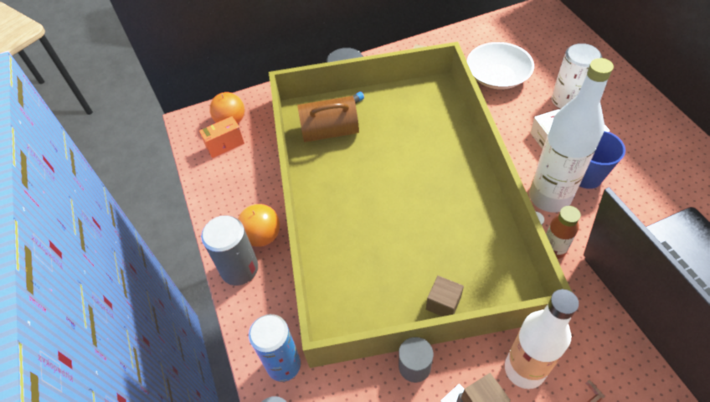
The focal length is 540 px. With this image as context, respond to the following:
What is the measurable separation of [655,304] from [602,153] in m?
0.332

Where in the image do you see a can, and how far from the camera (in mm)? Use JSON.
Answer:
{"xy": [573, 73], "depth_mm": 1029}

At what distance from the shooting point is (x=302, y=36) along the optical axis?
131.2cm

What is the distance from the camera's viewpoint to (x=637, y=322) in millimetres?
829

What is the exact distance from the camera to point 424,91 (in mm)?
1159

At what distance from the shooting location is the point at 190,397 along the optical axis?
1359mm

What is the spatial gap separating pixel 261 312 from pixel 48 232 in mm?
352

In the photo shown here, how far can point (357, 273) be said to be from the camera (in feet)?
2.997

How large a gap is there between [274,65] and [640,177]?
0.856m

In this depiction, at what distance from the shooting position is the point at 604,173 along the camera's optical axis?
0.943 meters

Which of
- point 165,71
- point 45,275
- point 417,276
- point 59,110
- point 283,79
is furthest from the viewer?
point 59,110

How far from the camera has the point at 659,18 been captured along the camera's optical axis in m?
1.061

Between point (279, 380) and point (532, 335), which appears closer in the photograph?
point (532, 335)

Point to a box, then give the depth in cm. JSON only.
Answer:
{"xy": [222, 136], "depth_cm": 105.9}

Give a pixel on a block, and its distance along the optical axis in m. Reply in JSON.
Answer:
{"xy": [444, 296], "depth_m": 0.832}

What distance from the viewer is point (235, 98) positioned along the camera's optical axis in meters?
1.100

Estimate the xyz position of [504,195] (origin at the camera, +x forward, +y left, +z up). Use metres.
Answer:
(0.984, -0.271, 0.010)

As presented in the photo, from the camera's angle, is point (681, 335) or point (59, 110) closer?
point (681, 335)

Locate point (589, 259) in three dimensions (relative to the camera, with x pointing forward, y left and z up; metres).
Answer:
(0.884, -0.383, -0.095)

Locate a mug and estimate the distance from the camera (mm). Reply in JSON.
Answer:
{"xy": [328, 119], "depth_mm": 1039}

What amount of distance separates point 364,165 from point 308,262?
9.16 inches
